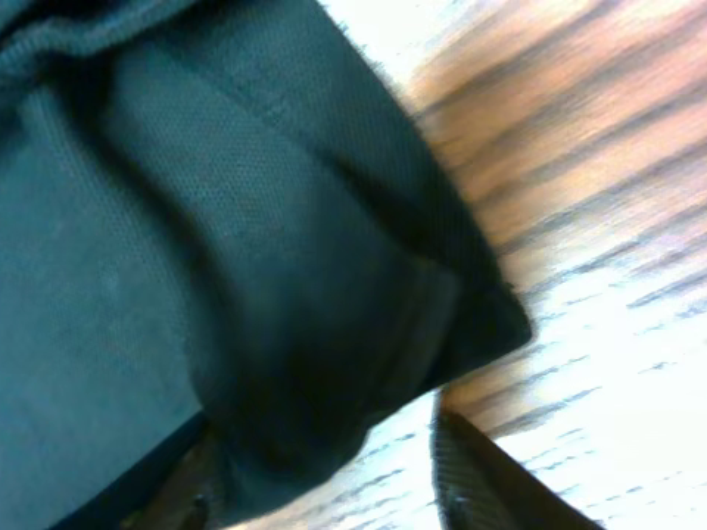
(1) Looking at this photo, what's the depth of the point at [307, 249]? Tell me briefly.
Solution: Depth: 8.3 cm.
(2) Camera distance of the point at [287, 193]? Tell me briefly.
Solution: Somewhere near 8.1 cm.
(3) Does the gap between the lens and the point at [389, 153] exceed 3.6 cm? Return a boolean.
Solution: True
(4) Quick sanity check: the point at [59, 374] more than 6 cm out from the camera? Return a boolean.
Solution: True
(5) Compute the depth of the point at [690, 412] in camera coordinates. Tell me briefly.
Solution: Approximately 9.0 cm.
